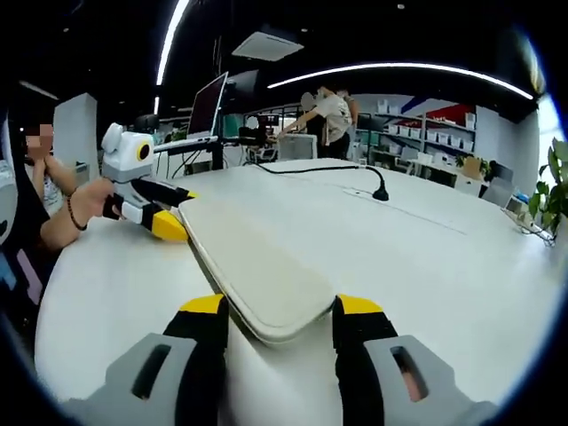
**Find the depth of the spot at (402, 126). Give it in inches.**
about 140.4 in

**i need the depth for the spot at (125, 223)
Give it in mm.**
about 237 mm

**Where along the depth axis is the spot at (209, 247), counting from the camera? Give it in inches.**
about 5.8 in

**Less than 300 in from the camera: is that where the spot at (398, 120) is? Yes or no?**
yes

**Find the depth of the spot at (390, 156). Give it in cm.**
about 399.6 cm

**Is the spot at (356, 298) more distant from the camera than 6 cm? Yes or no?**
yes

